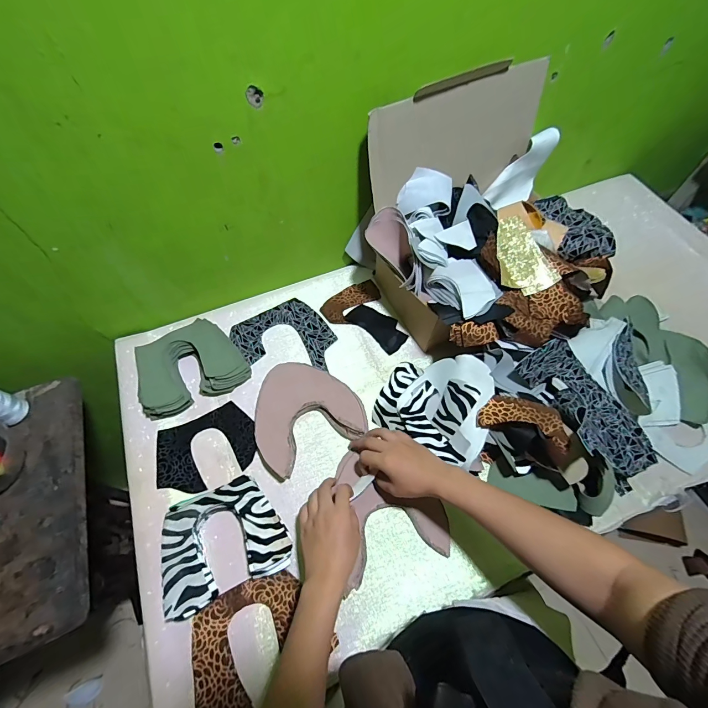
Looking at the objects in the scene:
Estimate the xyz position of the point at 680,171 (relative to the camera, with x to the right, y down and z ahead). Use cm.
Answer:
(82.6, -46.2, 89.0)

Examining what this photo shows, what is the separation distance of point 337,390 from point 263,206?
1.033 ft

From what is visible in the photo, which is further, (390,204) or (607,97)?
(607,97)

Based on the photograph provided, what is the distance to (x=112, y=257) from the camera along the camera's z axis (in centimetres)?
52.4

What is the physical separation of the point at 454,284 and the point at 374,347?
7.10 inches

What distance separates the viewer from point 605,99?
675 millimetres

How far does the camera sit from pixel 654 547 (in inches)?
42.12

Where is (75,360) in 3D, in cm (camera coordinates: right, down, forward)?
(-54.6, 1.4, 68.9)

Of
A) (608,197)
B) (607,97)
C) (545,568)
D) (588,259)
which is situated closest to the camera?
(545,568)

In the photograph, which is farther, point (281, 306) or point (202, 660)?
point (281, 306)

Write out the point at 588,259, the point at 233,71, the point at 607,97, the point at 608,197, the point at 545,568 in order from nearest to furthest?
the point at 545,568 → the point at 233,71 → the point at 588,259 → the point at 607,97 → the point at 608,197

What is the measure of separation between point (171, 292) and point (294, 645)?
552 mm

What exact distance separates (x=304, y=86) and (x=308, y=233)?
0.223m

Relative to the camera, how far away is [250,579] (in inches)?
18.53

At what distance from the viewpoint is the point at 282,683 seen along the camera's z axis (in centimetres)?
32.0

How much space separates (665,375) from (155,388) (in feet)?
2.717

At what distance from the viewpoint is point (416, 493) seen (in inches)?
17.60

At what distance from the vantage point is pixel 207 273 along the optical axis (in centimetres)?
62.0

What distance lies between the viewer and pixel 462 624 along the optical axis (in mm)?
273

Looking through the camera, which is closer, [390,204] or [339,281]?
[390,204]

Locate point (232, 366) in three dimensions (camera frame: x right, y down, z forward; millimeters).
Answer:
(-205, 21, 592)

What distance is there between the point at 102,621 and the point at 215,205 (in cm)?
121.0

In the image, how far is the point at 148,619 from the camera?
452mm
